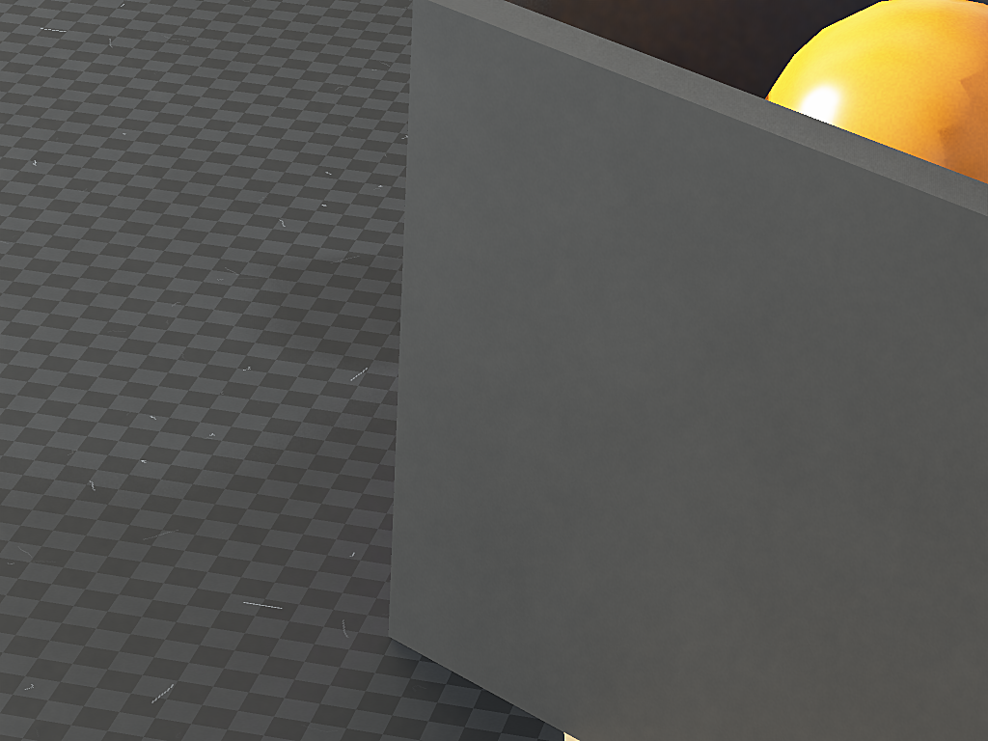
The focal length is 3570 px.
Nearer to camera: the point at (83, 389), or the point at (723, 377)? The point at (723, 377)
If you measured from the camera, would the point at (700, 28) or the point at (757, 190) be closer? The point at (757, 190)
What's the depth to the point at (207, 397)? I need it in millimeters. 1010 mm
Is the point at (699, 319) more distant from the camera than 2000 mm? No
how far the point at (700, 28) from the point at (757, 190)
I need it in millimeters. 127 mm
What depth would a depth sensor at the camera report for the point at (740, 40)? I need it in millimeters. 892 mm
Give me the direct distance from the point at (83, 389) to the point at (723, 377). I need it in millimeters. 281 mm
